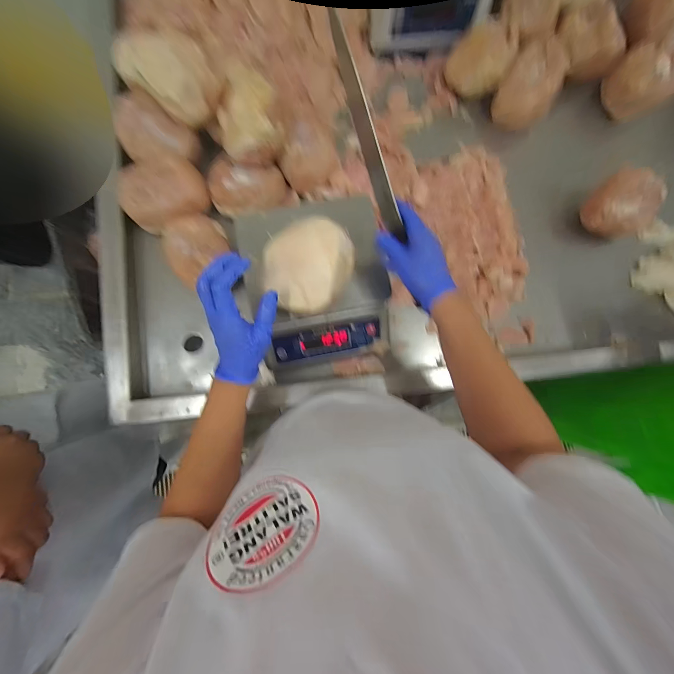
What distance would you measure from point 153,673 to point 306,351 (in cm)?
40.4

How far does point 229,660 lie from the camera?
0.511ft

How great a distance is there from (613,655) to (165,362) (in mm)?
622

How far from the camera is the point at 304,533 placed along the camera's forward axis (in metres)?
0.214

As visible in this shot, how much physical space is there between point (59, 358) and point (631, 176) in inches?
75.58

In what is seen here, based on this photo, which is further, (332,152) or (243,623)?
(332,152)

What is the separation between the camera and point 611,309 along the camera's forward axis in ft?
2.235

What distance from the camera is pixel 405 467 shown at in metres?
0.239

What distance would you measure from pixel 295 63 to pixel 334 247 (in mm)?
463

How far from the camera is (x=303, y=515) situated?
0.228 meters

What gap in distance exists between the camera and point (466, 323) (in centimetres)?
36.8

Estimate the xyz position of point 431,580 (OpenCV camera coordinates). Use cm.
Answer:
(5.1, 13.0, 16.5)

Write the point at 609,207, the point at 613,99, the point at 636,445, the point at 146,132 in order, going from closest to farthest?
the point at 146,132 → the point at 609,207 → the point at 613,99 → the point at 636,445

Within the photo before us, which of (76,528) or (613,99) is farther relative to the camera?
(613,99)

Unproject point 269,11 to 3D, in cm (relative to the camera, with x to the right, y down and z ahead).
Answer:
(-11.7, -56.8, 53.7)

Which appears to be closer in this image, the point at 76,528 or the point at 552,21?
the point at 76,528

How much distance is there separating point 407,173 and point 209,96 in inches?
14.64

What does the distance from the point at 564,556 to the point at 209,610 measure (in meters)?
0.211

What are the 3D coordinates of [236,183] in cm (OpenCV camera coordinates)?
(-17.6, -26.8, 53.8)

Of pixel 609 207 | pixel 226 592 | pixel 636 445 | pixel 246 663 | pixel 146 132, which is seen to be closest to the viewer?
pixel 246 663

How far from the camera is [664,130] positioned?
813 millimetres

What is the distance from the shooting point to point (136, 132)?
53.0cm

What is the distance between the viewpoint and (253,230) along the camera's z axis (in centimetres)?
50.1
